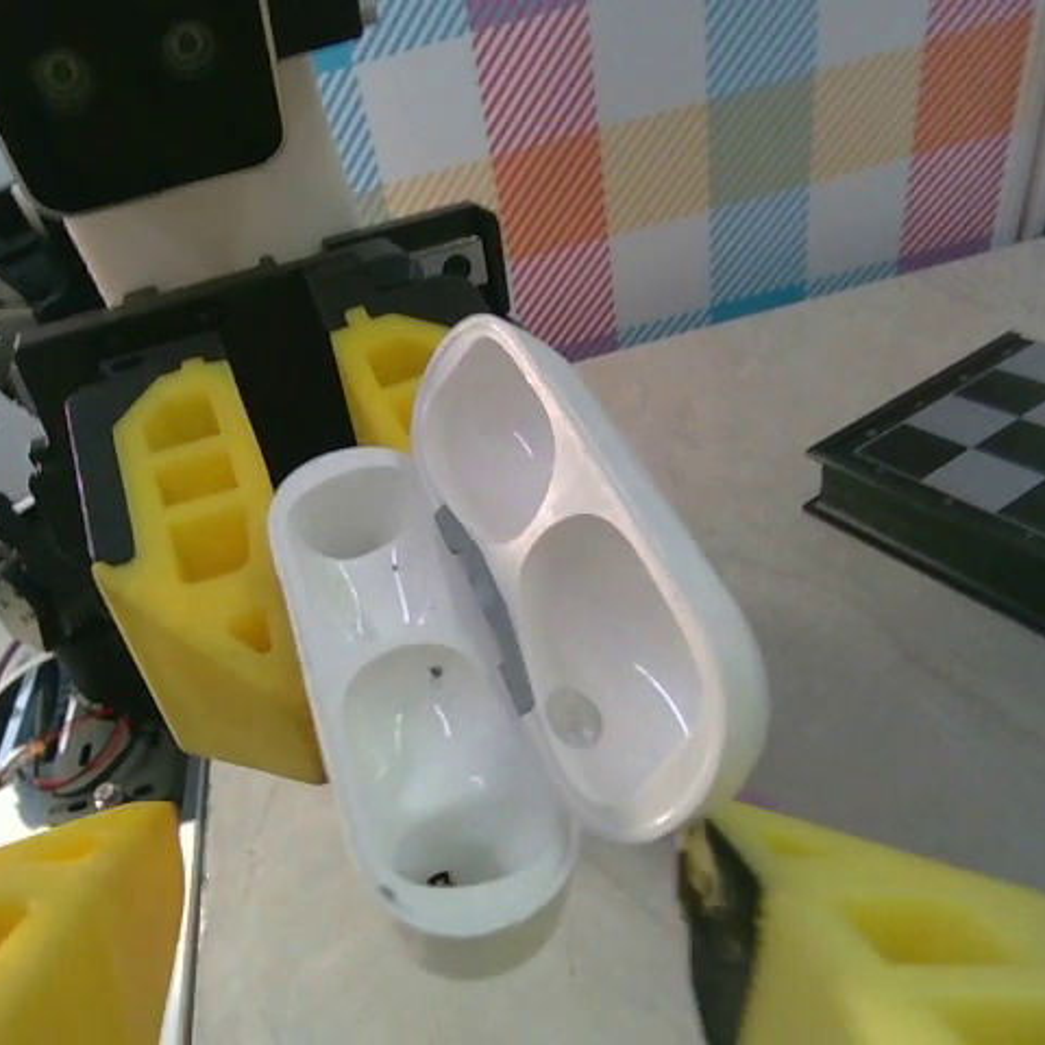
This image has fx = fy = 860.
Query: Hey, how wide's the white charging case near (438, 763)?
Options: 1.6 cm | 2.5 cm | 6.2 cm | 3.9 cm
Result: 3.9 cm
